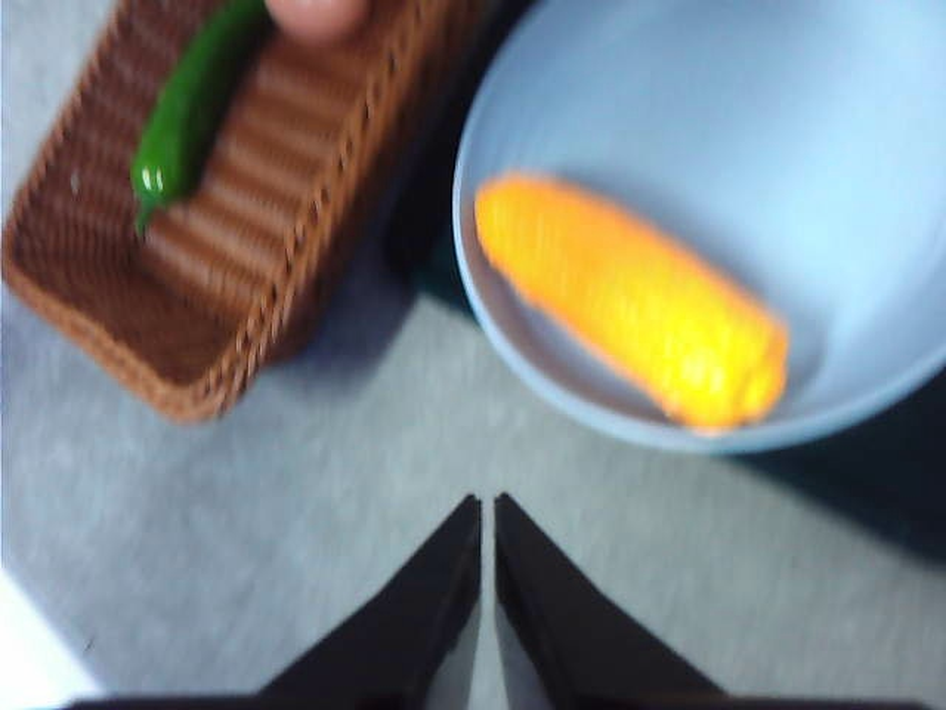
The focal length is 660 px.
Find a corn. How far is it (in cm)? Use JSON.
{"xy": [634, 299], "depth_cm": 22.0}
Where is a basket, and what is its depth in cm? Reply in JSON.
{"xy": [296, 281], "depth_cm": 26.5}
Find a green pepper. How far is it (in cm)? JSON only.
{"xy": [188, 114], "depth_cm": 34.5}
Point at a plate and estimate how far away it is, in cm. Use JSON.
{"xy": [828, 133], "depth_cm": 24.9}
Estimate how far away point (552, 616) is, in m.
0.078
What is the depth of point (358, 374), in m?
0.313
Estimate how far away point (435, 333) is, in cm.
30.2
